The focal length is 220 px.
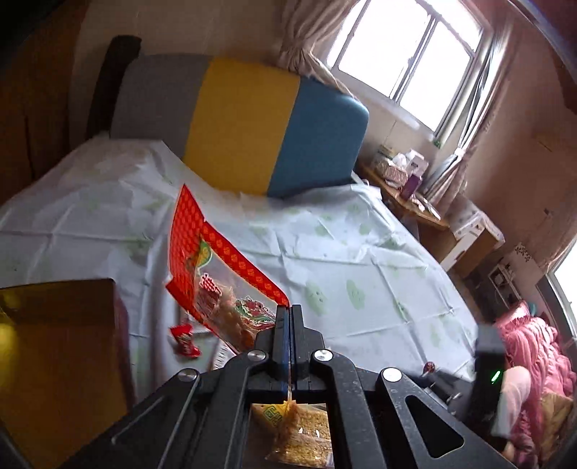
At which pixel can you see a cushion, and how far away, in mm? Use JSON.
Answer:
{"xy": [238, 126], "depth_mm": 740}

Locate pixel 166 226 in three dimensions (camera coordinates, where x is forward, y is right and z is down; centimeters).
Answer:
(33.8, -20.5, -4.3)

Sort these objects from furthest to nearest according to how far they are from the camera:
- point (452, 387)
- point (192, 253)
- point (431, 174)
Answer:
point (431, 174)
point (452, 387)
point (192, 253)

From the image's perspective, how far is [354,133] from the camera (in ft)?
2.842

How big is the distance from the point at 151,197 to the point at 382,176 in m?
1.105

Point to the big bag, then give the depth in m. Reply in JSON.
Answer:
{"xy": [220, 278], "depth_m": 0.129}

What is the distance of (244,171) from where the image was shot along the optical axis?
84.8 cm

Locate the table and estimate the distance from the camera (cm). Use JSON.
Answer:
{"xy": [361, 260], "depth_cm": 50.7}

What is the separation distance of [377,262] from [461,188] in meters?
1.525

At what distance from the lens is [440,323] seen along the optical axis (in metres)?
0.455

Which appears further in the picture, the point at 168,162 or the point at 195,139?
the point at 195,139

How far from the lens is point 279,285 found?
0.367 metres

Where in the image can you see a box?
(54, 354)

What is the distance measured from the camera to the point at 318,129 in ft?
2.686

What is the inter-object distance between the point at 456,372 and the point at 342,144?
3.089 ft

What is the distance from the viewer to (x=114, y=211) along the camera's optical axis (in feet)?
1.115

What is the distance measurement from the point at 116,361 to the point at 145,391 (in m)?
0.052

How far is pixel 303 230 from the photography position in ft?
2.317

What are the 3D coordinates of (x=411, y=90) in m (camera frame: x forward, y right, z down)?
(1.015, 0.842, -1.083)

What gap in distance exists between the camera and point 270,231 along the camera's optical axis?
0.458 meters

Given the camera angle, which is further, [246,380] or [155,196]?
[155,196]
